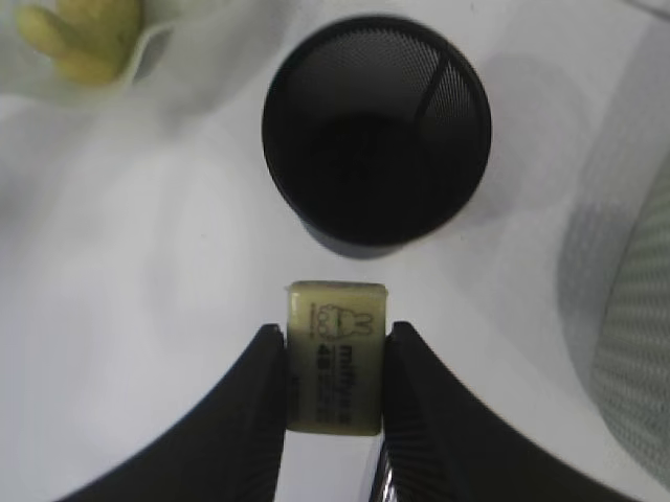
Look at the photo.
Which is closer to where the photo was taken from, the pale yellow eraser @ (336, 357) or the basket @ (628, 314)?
Should be the pale yellow eraser.
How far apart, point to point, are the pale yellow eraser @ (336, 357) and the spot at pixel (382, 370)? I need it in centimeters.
Somewhere around 1 cm.
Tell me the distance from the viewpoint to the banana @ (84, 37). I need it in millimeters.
I'd estimate 229 mm.
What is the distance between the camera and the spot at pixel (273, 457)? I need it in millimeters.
It's roughly 99 mm from the lens.
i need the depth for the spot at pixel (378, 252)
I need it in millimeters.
282 mm.
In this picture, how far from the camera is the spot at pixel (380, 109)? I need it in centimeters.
Depth: 27 cm.
